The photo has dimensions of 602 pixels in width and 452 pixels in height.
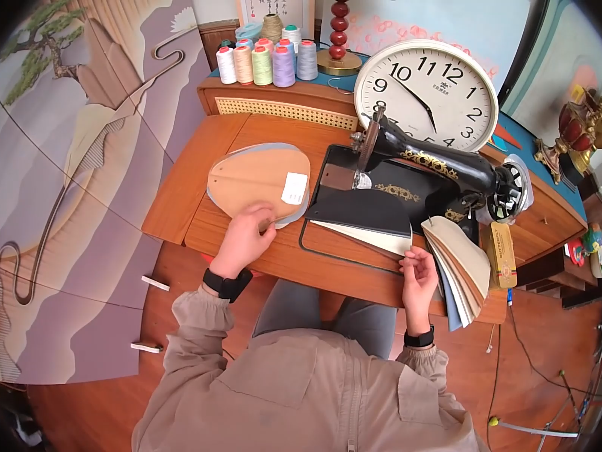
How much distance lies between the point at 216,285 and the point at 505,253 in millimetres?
613

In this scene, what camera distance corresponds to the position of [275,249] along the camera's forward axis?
1.492 ft

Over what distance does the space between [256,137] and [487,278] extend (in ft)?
2.135

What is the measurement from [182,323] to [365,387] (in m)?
0.288

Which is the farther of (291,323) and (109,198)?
(109,198)

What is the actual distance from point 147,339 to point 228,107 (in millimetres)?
1232

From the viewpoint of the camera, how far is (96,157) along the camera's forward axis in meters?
0.570

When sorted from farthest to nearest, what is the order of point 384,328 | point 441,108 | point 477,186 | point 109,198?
1. point 109,198
2. point 384,328
3. point 441,108
4. point 477,186

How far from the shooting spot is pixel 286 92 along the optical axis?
52.9 centimetres

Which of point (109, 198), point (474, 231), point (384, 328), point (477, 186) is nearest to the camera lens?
point (477, 186)

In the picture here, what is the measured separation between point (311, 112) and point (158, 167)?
816mm

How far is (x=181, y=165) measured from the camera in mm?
566

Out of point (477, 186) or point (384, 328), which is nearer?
point (477, 186)

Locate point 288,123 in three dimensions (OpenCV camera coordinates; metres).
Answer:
(-0.034, -0.274, 0.580)

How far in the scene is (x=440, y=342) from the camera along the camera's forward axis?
40.40 inches

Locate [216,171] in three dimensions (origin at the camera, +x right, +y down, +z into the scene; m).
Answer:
(-0.189, -0.124, 0.487)

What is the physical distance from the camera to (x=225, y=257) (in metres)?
0.358

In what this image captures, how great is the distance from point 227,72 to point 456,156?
0.570 m

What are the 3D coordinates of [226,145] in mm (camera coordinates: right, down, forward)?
(-197, -212, 563)

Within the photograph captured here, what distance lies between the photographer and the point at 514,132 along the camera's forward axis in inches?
19.24

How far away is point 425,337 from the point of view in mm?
336

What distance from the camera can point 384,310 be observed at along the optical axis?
1.970 ft
